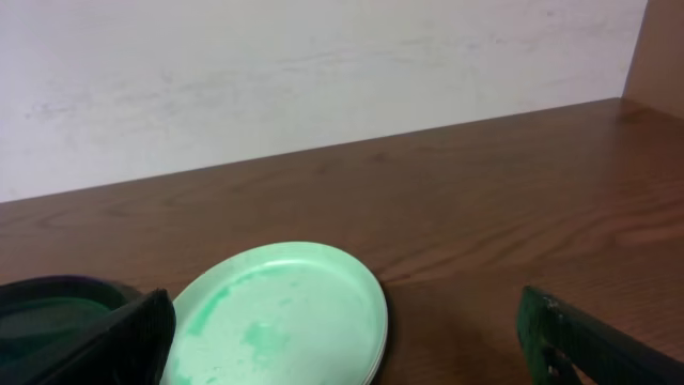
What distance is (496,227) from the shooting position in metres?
0.371

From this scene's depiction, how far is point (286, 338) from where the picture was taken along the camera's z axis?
279 mm

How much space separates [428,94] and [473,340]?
0.435 m

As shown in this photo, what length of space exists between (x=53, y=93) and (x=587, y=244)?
74.3 cm

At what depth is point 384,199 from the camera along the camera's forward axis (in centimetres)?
45.0

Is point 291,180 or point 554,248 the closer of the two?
point 554,248

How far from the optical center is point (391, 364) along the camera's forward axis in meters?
0.255

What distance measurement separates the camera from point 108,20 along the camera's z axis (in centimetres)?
49.6

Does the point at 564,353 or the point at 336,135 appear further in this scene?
the point at 336,135

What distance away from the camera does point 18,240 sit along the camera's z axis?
49.5cm

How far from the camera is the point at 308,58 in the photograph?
546mm

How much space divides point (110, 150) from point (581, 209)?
0.695 metres

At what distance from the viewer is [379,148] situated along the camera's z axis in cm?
58.5

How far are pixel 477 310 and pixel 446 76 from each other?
41.9 cm

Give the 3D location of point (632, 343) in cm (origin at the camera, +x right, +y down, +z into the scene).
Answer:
(5.4, 2.8, 6.3)

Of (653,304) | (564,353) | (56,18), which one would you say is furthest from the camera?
(56,18)

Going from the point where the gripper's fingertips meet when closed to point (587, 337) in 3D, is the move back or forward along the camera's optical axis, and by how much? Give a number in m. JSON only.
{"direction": "back", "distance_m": 0.026}

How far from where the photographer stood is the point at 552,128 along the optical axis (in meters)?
0.556

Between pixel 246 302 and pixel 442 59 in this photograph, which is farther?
pixel 442 59

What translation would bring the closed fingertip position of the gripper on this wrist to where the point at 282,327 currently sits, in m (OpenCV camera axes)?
(-0.047, 0.079, 0.194)

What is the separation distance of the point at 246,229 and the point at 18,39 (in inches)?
17.40

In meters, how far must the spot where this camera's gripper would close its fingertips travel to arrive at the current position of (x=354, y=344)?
0.190

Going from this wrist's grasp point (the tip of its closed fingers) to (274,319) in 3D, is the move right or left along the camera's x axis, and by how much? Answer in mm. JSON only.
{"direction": "left", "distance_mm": 55}

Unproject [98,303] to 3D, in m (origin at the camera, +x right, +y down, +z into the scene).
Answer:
(-0.244, 0.114, 0.350)

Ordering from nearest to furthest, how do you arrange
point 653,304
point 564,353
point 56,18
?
1. point 564,353
2. point 653,304
3. point 56,18

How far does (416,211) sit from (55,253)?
469 millimetres

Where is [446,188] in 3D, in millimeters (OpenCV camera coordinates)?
(139, -3, 449)
